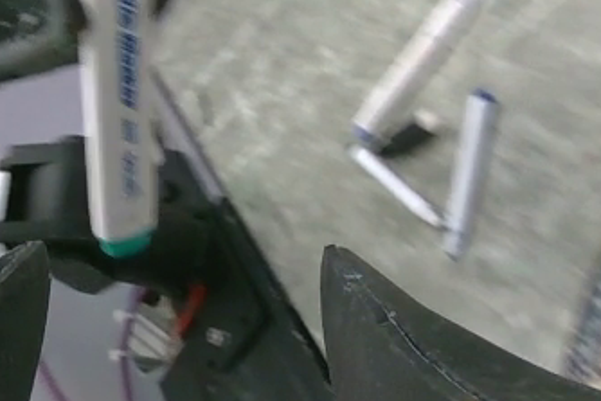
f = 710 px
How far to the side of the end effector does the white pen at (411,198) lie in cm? Looks like 11.2 centimeters right.
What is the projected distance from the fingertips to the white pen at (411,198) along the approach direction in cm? 14.8 centimeters.
